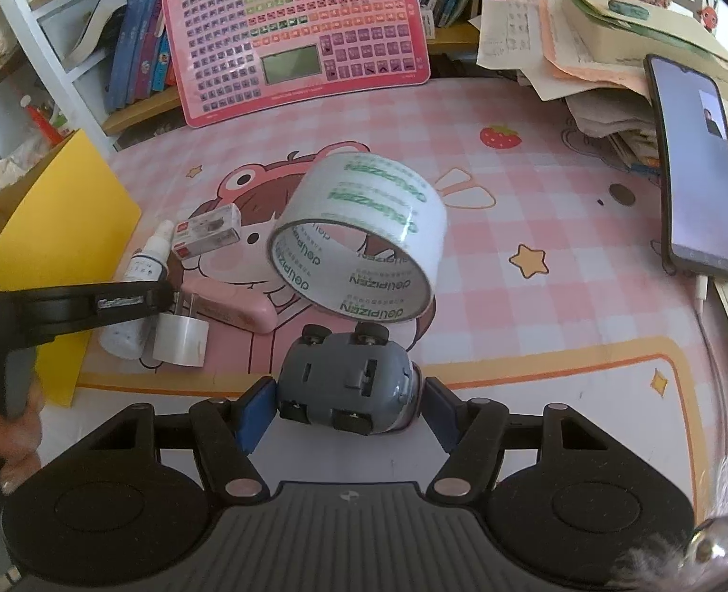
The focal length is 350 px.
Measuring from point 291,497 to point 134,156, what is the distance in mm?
533

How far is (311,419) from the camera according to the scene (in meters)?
0.12

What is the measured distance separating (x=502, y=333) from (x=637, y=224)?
15.1 centimetres

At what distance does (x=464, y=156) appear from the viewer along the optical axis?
0.27m

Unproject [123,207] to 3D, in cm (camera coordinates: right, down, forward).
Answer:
(-23.4, -8.7, 28.1)

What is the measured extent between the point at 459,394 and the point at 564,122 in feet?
0.95

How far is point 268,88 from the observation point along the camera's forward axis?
364mm

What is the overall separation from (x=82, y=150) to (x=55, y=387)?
203 mm

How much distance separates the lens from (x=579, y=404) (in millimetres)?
153

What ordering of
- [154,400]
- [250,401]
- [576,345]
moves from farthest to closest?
[154,400]
[576,345]
[250,401]

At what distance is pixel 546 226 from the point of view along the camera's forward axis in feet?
0.71

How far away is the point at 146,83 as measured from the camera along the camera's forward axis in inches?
16.80

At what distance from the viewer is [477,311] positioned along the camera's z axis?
0.19 m

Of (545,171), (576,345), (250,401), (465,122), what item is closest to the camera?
(250,401)

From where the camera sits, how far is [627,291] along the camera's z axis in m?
0.18

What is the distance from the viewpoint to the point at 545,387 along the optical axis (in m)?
0.16

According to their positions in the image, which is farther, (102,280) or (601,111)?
(102,280)

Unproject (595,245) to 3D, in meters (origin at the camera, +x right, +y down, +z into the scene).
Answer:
(0.156, -0.034, 0.201)

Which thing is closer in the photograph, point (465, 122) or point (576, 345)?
point (576, 345)

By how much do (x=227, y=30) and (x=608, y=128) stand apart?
0.42 m

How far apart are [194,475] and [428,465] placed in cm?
11.9

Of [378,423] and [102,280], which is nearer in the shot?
[378,423]

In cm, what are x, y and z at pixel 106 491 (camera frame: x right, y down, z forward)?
(-4.6, 3.5, 4.4)
